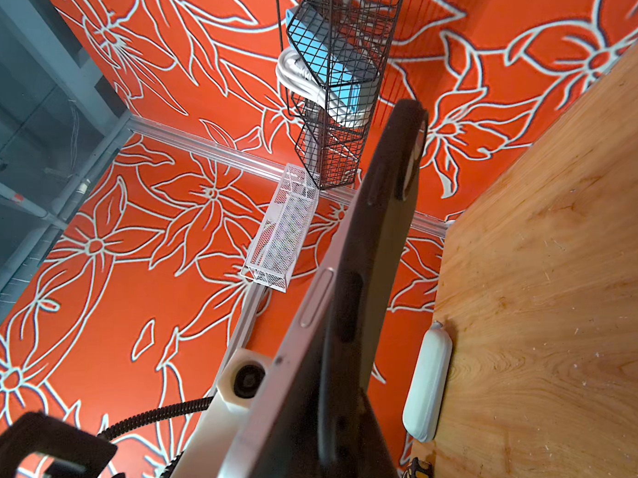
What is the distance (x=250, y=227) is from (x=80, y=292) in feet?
1.354

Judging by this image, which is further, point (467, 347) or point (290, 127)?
point (290, 127)

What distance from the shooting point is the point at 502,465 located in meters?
0.353

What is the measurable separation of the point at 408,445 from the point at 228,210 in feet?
2.280

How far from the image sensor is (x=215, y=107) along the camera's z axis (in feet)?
2.463

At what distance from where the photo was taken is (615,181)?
0.968ft

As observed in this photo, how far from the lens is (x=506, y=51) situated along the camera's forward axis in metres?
0.410

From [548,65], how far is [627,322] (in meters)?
0.338

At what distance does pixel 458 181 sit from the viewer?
673 mm

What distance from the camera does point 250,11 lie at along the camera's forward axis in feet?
1.635

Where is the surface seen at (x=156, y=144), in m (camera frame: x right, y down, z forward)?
(-0.470, -0.257, 0.927)

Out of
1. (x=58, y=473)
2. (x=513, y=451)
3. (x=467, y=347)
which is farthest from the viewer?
(x=467, y=347)

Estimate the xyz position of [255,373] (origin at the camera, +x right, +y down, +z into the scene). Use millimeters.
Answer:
(-42, 86, 218)

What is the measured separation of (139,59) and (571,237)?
854 mm

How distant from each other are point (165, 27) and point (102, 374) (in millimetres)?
687

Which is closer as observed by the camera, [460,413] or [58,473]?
[58,473]

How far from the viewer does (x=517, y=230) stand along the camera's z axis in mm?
455

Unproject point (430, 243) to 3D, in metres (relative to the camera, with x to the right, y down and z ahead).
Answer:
(0.318, 0.009, 0.852)

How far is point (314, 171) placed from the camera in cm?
76.0

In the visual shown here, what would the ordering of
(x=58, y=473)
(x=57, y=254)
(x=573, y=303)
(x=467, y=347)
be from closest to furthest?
1. (x=58, y=473)
2. (x=573, y=303)
3. (x=467, y=347)
4. (x=57, y=254)

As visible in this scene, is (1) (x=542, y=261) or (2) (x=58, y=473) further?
(1) (x=542, y=261)

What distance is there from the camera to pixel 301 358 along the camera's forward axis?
74mm

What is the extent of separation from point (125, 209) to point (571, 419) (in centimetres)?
97.0
